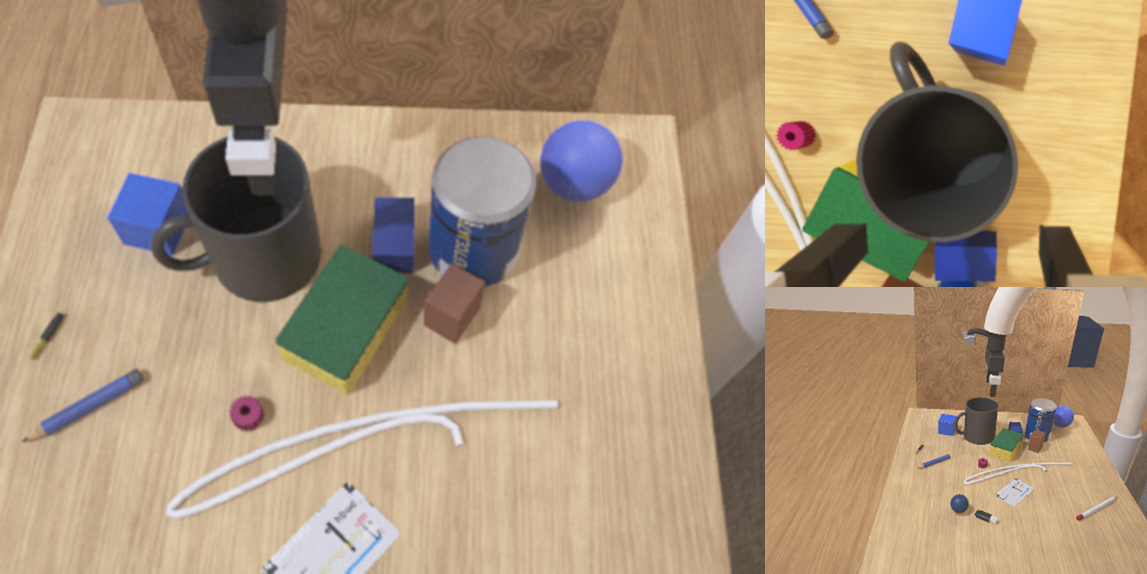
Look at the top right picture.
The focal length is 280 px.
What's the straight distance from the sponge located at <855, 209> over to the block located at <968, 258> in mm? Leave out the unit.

103

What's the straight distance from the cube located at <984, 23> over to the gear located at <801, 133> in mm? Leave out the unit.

180

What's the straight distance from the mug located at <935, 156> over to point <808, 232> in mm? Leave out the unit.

117

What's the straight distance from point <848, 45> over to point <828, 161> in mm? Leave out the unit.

107

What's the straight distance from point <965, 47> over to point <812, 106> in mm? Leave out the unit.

155

